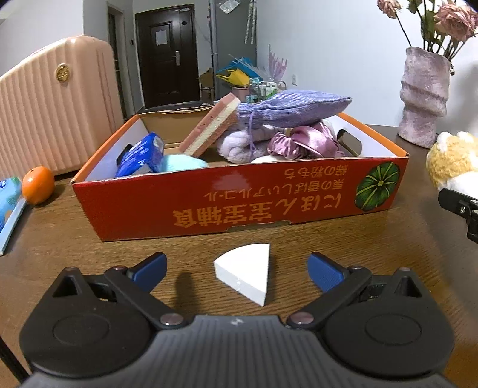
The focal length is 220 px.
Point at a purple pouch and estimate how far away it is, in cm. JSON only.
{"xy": [293, 107], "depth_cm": 21.7}
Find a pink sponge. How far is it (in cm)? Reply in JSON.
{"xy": [212, 125], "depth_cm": 27.9}
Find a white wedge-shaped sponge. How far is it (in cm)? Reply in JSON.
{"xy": [246, 270], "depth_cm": 14.7}
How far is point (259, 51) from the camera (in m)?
2.263
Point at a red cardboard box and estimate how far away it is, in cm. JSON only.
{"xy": [227, 200], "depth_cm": 18.0}
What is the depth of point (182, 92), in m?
4.081
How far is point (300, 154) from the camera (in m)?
0.231
